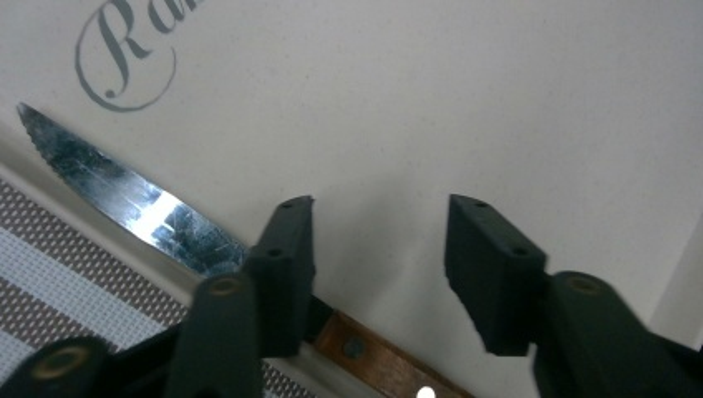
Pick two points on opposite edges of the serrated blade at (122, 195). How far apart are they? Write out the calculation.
True size ≈ 1.5 cm
Opposite edges: (109, 216), (136, 175)
Size in the image = sqrt((136 - 109)^2 + (216 - 175)^2) = 49 px
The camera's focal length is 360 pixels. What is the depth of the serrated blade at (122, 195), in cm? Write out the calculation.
Depth = focal length * true size / size in the image = 360 * 1.5 / 49 = 11.0 cm
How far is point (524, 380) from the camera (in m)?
0.124
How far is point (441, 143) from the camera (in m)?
0.133
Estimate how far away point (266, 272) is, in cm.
6.8
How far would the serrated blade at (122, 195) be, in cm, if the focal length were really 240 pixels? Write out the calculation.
Depth = focal length * true size / size in the image = 240 * 1.5 / 49 = 7.3 cm
